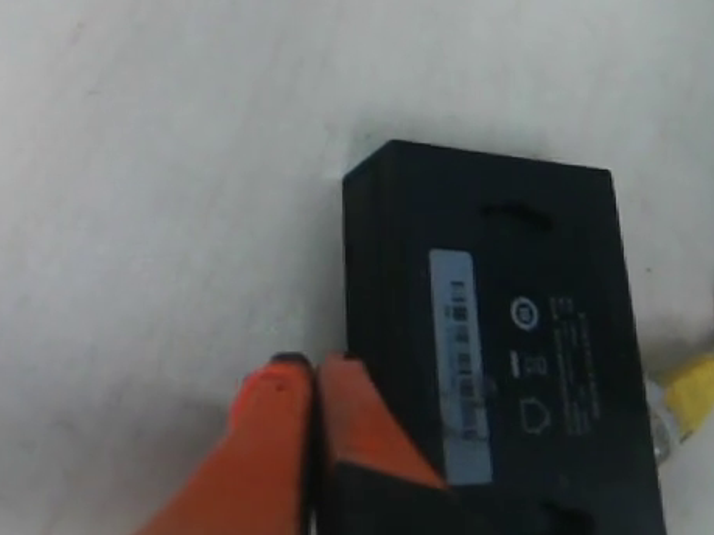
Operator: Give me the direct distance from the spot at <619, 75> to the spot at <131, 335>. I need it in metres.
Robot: 0.148
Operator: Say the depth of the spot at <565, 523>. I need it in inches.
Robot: 5.3
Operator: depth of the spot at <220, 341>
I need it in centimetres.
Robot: 14.5
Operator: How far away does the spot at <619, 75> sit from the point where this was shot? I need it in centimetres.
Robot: 21.1
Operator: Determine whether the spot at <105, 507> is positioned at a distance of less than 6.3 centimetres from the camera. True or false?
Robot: False
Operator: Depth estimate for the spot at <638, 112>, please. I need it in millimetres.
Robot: 210
